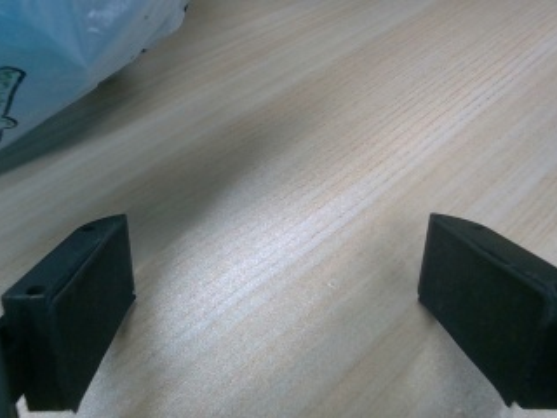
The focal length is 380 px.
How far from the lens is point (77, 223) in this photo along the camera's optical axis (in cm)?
10.9

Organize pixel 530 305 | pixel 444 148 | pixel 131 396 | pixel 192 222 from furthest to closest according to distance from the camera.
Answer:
pixel 444 148
pixel 192 222
pixel 131 396
pixel 530 305

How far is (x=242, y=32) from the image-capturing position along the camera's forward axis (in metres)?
0.158

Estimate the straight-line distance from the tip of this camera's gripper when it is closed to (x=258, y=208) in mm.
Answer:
11

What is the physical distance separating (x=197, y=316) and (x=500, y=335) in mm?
68

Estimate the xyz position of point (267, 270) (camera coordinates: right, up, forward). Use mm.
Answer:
(-3, -18, 108)

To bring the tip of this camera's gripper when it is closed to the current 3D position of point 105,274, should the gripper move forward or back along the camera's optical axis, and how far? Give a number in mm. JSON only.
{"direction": "back", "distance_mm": 41}

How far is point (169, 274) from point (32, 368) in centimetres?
4.8

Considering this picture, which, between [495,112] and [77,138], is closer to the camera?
[77,138]

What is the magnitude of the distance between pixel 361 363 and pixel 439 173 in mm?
69

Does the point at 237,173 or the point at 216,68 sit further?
the point at 216,68

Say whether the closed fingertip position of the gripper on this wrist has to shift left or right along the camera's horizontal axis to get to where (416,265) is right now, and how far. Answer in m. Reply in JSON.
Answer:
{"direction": "right", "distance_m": 0.040}

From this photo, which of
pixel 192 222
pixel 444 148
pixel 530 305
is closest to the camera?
pixel 530 305

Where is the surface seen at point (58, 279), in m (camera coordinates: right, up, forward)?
(-0.036, -0.012, 0.059)

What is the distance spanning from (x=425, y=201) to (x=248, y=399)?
0.080 m

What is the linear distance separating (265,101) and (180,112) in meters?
0.031

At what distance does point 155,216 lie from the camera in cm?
11.3

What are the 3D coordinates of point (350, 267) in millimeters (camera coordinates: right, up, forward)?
(20, -17, 111)

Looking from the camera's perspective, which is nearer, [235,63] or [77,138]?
[77,138]

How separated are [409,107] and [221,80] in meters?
0.071

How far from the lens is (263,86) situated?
0.472 ft

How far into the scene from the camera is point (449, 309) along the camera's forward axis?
8.5cm

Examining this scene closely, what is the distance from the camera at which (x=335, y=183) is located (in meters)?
0.125

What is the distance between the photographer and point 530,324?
6.6 centimetres

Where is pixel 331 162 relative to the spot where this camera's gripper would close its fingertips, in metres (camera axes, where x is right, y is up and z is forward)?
(0.017, 0.023, 0.015)

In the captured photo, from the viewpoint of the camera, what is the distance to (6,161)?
0.118 meters

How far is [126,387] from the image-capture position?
0.294 ft
